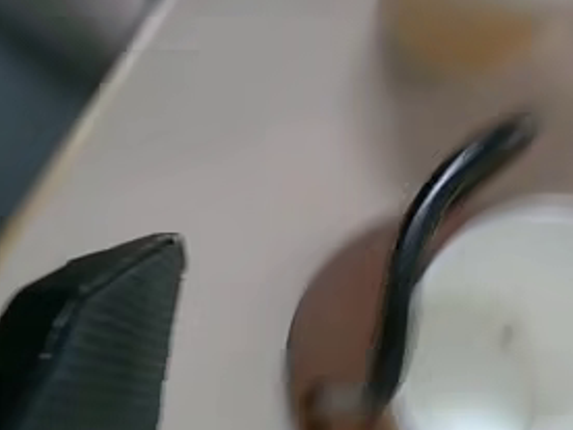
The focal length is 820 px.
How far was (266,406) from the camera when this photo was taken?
25.8 centimetres

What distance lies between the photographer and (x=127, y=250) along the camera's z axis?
96 mm

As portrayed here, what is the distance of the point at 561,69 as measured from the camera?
0.297 m

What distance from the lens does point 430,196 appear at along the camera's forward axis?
6.05 inches

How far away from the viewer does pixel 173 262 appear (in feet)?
0.335

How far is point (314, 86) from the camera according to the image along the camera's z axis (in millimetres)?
288

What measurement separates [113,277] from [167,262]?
1.6 centimetres

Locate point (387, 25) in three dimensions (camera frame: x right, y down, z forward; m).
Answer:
(0.037, -0.069, 0.296)

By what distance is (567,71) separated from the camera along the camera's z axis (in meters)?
0.297

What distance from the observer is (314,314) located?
0.854 feet

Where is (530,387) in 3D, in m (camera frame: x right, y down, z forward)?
(0.072, 0.051, 0.238)

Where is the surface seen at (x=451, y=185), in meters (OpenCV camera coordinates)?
(0.032, -0.005, 0.156)

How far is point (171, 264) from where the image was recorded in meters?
0.101

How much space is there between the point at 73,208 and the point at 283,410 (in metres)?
0.092
